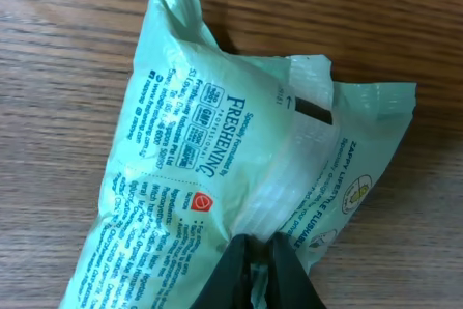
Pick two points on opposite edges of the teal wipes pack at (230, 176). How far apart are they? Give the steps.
True span ~ 6.4 cm
Edge pixels: (113, 141), (353, 213)
Span in pixels = sqrt((353 - 113)**2 + (213 - 141)**2) = 251 px
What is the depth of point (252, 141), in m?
0.077
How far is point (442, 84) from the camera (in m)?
0.116
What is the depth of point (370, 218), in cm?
12.4
